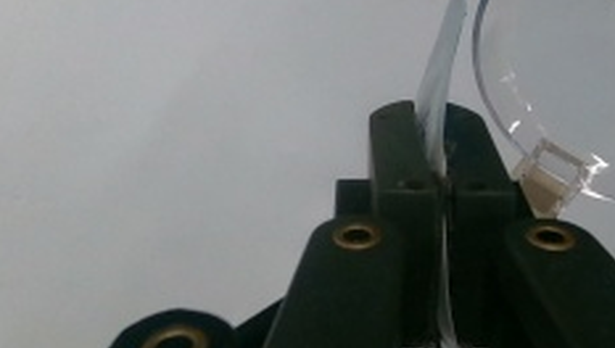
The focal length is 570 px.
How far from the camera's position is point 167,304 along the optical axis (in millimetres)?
246

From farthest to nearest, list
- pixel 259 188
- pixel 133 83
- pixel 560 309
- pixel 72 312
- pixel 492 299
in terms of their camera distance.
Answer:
1. pixel 133 83
2. pixel 259 188
3. pixel 72 312
4. pixel 492 299
5. pixel 560 309

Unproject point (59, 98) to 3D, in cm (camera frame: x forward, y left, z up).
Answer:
(29.2, 11.8, 3.6)

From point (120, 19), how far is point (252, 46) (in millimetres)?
71

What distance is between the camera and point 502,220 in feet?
0.286

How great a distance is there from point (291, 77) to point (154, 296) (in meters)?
0.127

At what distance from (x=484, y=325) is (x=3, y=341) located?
21.2 cm

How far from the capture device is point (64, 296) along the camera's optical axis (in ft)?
0.811

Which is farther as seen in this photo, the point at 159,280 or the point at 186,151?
the point at 186,151

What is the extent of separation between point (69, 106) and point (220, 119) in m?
0.071

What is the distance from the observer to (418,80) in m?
0.303

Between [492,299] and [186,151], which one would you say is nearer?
[492,299]

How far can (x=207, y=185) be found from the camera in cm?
27.1

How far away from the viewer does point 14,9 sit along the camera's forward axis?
31.8 centimetres

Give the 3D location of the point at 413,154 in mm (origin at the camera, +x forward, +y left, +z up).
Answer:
(98, -18, 3)

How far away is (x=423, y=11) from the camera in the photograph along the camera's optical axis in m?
0.327

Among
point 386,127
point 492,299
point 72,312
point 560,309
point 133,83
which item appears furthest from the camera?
point 133,83

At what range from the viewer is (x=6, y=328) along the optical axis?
0.791 ft

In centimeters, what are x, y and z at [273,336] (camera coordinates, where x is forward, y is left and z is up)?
(6.2, 0.3, -1.7)

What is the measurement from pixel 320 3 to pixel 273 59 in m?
0.049

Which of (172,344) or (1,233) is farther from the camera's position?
(1,233)

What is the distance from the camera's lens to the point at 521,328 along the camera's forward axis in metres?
0.071
